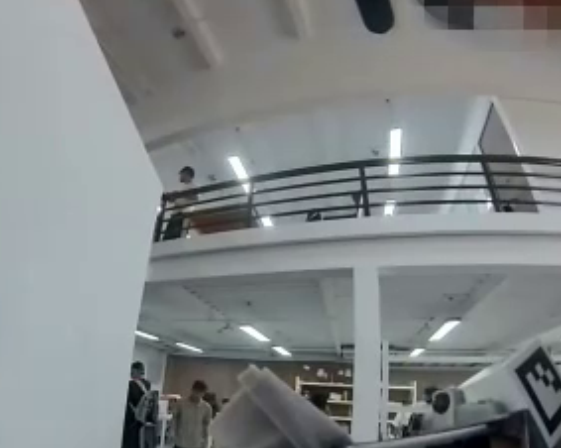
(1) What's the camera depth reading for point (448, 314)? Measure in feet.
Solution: It's 12.8 ft away.
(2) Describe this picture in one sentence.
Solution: A tilted, wide-angle view looks up at an upper level with a dark railing where a person stands, with more people and shelves under bright lights on the floor below.
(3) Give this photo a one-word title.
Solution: Mezzanine
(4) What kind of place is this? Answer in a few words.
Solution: A two-level indoor workspace
